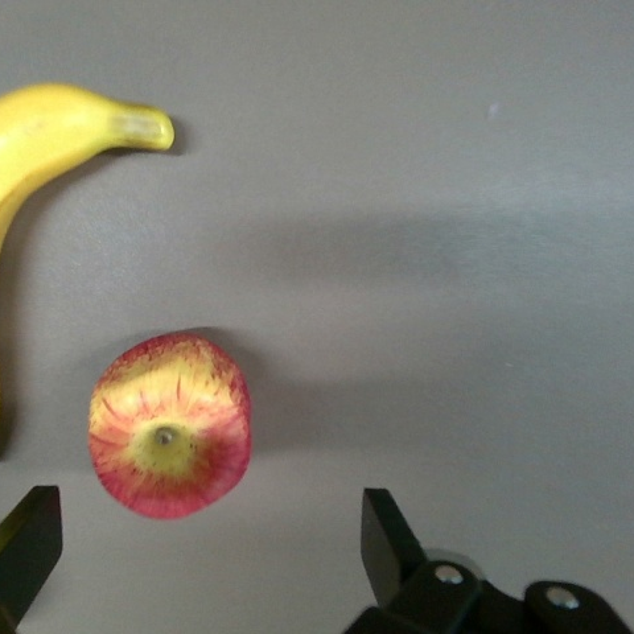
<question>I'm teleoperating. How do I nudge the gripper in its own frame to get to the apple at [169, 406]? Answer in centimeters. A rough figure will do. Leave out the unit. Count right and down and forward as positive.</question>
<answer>-2, -3, 3</answer>
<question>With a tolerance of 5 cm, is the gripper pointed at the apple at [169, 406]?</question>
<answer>yep</answer>
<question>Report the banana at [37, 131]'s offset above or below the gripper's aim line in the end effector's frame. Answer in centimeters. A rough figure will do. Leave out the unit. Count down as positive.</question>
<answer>-14</answer>
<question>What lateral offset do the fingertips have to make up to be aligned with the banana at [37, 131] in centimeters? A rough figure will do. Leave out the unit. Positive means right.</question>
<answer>-7</answer>
